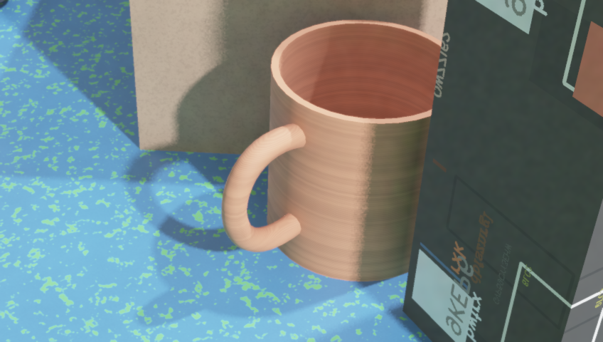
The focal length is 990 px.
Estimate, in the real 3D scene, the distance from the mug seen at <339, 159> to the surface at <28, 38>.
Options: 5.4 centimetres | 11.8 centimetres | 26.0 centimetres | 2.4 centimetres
26.0 centimetres
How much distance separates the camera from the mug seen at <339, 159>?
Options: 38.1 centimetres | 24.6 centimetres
38.1 centimetres
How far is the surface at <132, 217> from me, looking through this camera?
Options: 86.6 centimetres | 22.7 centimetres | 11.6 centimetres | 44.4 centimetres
44.4 centimetres
